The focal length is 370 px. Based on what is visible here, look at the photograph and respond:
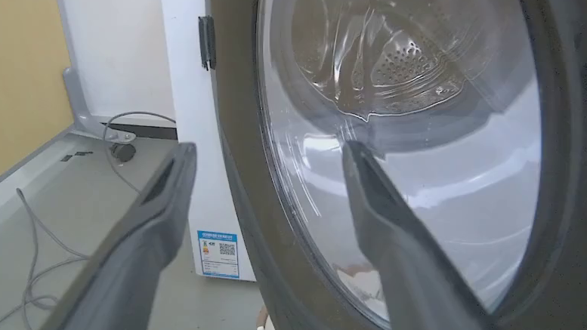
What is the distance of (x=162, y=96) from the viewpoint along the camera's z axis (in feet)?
3.559

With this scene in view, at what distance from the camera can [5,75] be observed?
821 millimetres

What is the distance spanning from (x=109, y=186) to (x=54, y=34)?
0.446m

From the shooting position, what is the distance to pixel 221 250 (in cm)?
64.9

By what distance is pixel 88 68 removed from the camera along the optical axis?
1055mm

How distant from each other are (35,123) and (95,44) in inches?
10.84

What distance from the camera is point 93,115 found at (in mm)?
1148

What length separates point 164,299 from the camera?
2.260 feet

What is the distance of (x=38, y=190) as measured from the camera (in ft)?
3.134

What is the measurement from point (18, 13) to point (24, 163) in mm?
381

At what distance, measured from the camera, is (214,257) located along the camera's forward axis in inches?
26.07

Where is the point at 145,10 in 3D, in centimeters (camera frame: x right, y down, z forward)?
(-40.5, -41.9, 94.8)

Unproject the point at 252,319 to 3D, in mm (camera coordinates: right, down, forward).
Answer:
(-73, 268, 661)

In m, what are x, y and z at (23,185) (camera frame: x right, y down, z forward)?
(-0.725, 0.057, 0.946)

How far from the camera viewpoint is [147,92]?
108.3 cm

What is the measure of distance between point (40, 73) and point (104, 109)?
232 millimetres

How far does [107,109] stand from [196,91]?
2.612 ft
